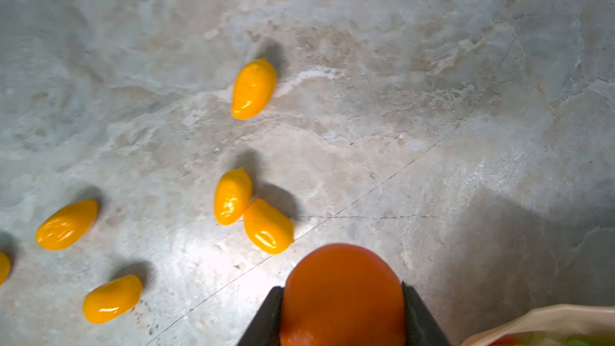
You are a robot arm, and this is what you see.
**Question:** Taking image rows numbered from the top, is the row of the kumquats at pixel column 253, row 89 minus the row of the tangerine at pixel column 342, row 305 positive or negative?
**Answer:** Negative.

**Question:** If this photo were turned upside down, which would then appear lower in it: the kumquats at pixel column 253, row 89 or the tangerine at pixel column 342, row 305?
**Answer:** The kumquats.

